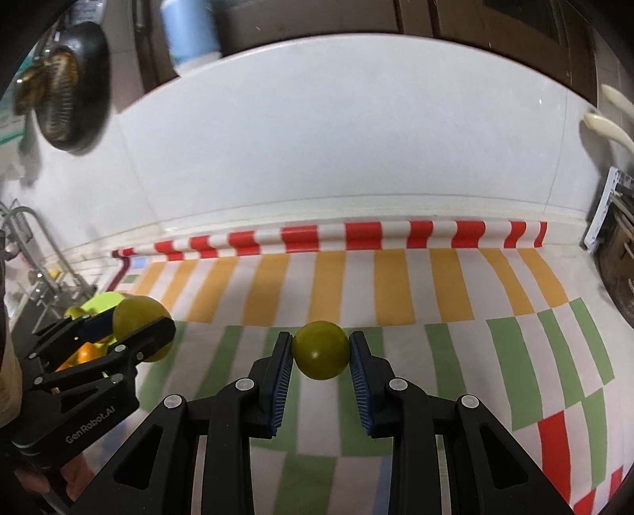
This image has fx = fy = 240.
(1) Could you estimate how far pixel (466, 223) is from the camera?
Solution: It's roughly 25.2 cm from the lens.
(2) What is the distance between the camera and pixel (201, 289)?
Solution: About 28.3 cm from the camera.
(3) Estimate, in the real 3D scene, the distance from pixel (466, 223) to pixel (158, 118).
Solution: Approximately 39.7 cm.
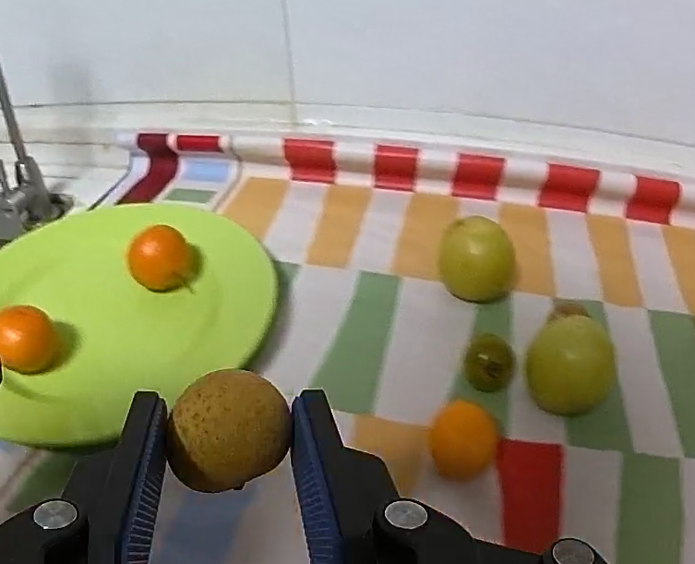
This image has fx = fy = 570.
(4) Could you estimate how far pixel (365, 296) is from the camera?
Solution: It's roughly 35.3 cm from the lens.
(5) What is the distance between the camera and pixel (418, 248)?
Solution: About 39.5 cm from the camera.
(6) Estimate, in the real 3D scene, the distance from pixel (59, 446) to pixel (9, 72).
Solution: Approximately 43.2 cm.
